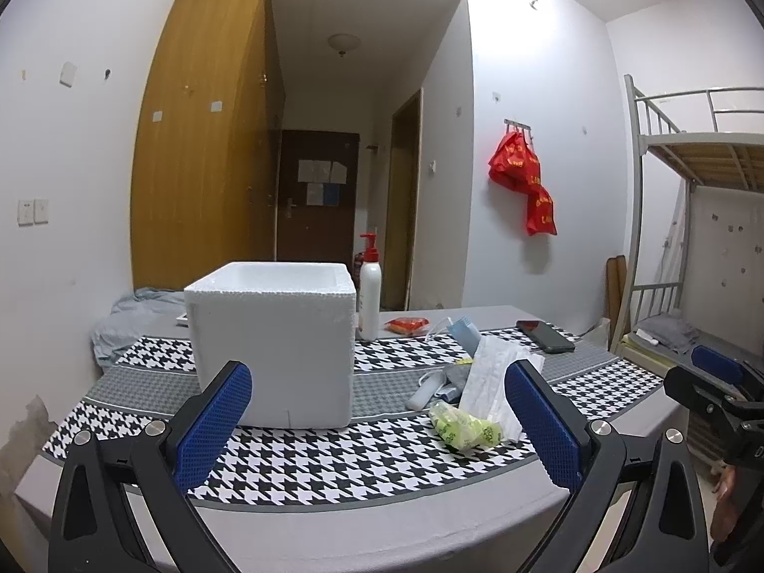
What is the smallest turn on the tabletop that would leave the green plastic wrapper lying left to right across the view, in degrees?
44
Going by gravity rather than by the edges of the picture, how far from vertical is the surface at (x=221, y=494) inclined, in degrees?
90
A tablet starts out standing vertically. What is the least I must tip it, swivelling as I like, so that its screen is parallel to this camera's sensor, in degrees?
13
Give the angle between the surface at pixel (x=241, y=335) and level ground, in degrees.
89
